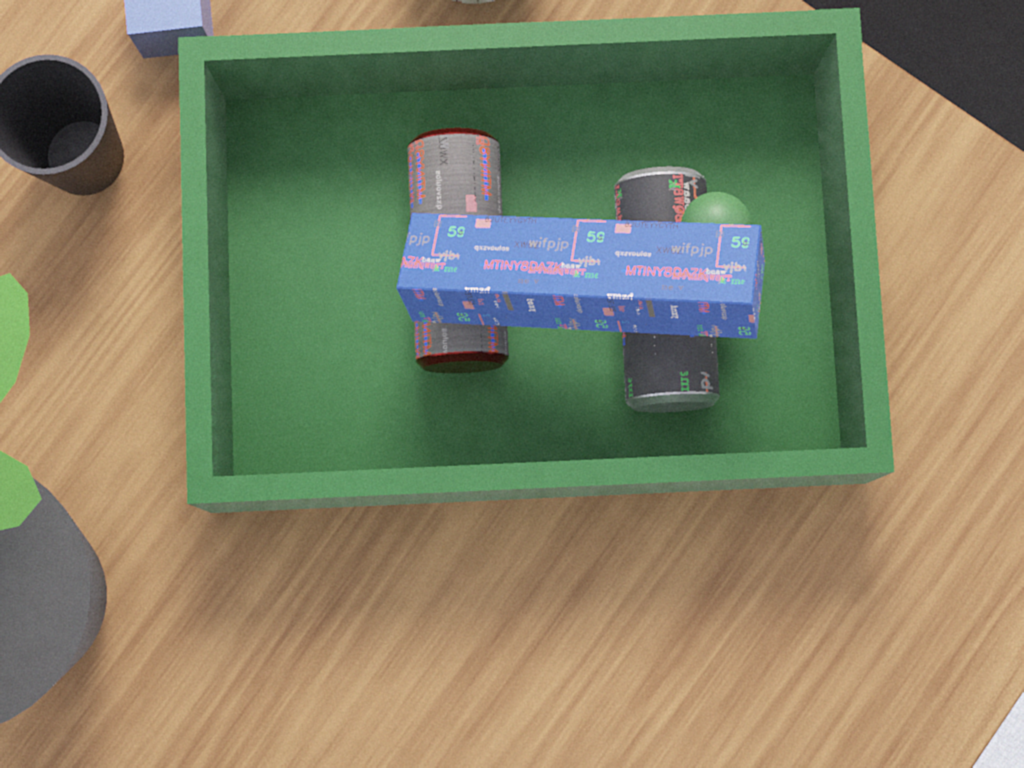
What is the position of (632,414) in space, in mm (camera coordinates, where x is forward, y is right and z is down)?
(1002, 70, 18)

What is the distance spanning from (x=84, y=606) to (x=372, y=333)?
0.24 metres

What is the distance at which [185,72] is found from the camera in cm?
95.6

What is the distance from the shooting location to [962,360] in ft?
3.31

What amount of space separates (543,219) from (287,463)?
0.704ft

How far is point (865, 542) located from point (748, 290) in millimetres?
202

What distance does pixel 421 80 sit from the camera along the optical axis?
1.01 m

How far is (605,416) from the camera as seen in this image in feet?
3.29

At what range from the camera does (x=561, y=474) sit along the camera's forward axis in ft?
3.03

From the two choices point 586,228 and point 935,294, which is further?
point 935,294

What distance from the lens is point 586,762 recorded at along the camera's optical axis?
97.7 cm

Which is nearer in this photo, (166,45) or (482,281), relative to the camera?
(482,281)

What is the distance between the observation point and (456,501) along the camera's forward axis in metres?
0.99

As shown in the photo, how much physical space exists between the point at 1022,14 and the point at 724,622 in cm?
82.7

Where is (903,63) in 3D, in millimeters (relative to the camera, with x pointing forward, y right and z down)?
(1823, 414, -339)

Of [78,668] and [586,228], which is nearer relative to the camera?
[586,228]

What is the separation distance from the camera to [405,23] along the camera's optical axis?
1.04 m
